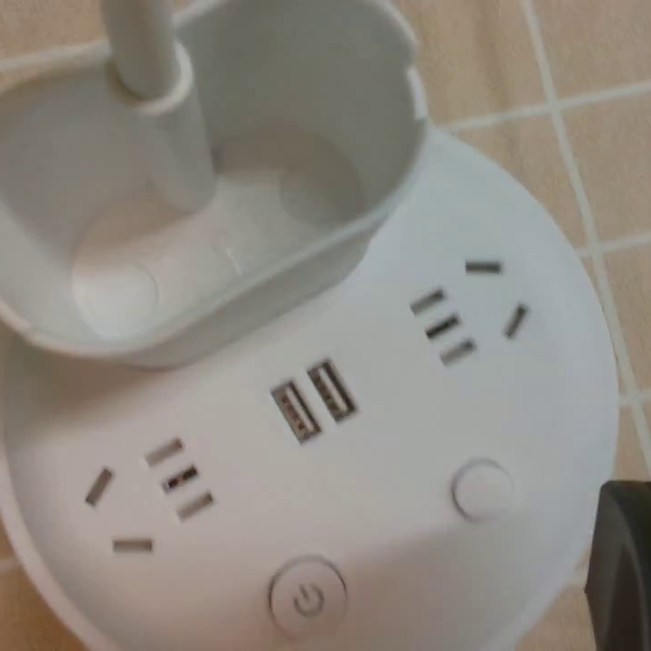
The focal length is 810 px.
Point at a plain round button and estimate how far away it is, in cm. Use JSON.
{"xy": [483, 490], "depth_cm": 16.0}
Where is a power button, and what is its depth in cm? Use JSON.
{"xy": [306, 597], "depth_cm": 15.5}
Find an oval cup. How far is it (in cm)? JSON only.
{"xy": [171, 200], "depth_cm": 15.9}
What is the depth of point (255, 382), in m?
0.161
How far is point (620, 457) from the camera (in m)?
0.196
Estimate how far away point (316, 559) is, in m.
0.156
